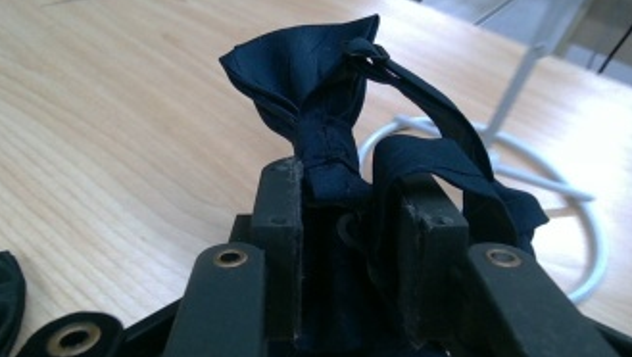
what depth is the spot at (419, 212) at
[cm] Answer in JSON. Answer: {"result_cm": 7.8}
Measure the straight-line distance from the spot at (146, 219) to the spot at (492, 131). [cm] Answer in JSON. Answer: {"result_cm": 16.9}
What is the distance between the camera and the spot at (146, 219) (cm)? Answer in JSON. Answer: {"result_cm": 18.9}
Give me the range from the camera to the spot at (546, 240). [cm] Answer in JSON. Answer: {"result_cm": 21.8}
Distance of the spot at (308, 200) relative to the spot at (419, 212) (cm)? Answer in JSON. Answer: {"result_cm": 2.8}
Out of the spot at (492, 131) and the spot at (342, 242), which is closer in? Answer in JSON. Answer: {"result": "spot at (342, 242)"}
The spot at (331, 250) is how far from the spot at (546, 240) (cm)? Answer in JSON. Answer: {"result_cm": 17.0}
